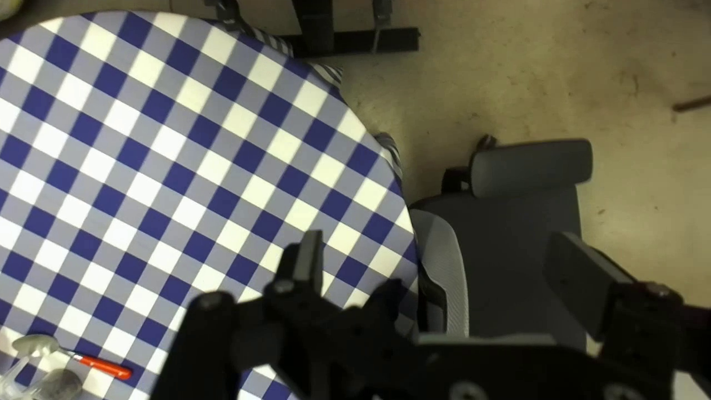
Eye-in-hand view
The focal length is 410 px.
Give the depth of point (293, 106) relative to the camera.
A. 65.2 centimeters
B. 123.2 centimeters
A
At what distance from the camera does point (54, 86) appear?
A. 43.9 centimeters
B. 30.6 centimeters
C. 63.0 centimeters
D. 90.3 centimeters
C
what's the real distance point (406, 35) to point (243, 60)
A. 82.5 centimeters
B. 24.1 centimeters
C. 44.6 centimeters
A
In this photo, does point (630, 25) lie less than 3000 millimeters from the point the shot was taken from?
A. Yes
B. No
A
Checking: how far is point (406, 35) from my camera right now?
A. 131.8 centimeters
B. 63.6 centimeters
A
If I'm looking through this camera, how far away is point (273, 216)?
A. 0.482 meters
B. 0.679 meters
B
